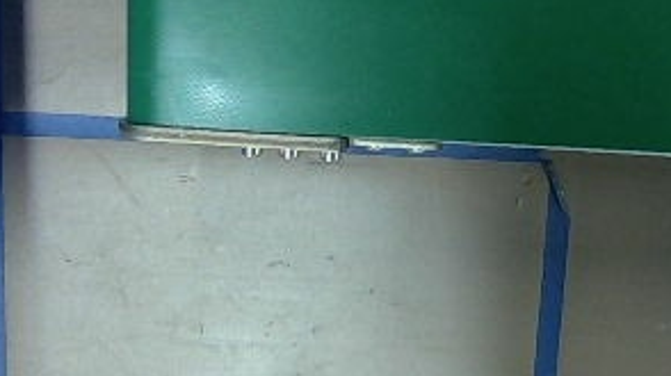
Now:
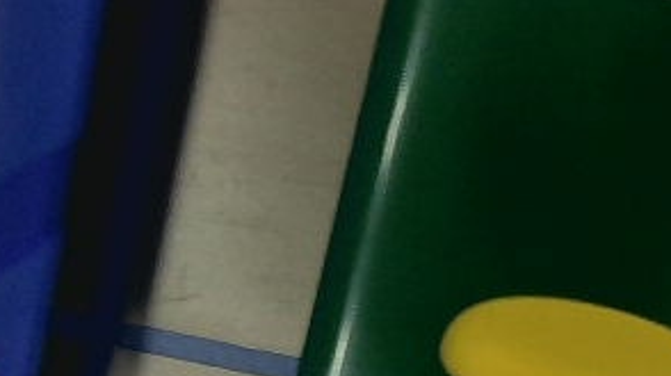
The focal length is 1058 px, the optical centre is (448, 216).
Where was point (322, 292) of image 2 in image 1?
out of view
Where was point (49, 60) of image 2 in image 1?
out of view
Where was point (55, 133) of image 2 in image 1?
out of view
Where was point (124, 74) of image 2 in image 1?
out of view
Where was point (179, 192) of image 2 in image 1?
out of view
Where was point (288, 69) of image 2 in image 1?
out of view
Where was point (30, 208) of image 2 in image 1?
out of view
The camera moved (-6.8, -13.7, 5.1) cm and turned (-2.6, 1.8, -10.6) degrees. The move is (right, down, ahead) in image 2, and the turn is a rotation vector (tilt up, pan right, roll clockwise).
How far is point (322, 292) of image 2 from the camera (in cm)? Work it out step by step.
Same point in image 1: out of view, so can't triangulate
Depth ~ 31.1 cm
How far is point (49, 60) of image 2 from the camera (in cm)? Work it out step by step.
Same point in image 1: out of view, so can't triangulate
Depth ~ 30.9 cm
